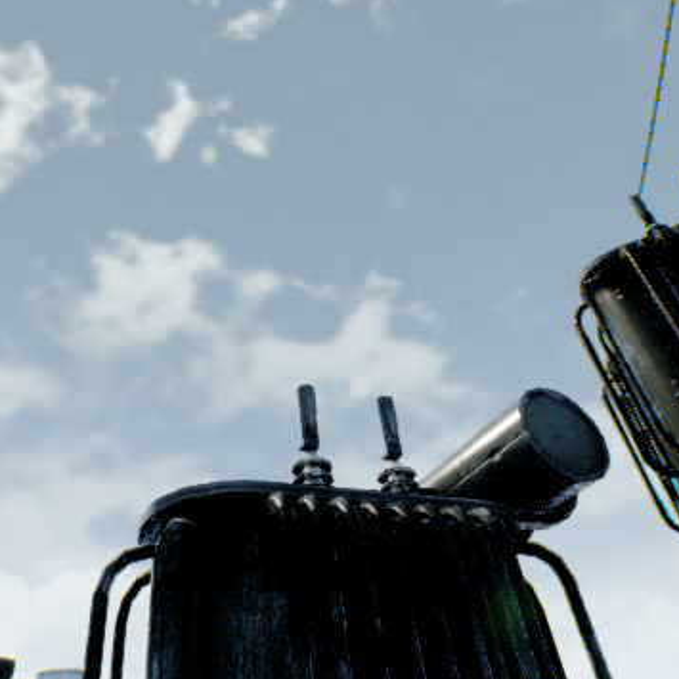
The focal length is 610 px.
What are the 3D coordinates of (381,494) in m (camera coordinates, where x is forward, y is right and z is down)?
(4.38, 0.25, 1.01)

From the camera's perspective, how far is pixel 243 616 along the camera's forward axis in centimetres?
369

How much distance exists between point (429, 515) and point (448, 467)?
191 centimetres

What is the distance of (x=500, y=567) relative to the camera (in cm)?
468

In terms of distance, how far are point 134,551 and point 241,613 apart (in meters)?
0.87

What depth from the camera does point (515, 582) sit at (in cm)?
396

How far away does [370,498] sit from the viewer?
4.32 m

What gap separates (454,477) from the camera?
581cm

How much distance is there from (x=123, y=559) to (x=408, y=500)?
192 cm

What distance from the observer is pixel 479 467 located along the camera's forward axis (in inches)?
217

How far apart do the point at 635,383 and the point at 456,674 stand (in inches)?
203

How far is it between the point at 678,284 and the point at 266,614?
6.11 meters

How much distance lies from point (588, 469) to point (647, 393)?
3353mm

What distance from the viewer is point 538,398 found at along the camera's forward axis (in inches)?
214

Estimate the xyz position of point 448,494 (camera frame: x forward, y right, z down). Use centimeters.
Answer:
(587, 93, 134)

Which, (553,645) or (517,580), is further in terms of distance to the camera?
(553,645)

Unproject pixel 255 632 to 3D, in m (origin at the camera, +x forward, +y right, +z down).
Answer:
(3.65, -0.50, 1.61)

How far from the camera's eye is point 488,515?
14.0 ft

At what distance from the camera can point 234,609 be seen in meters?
3.70
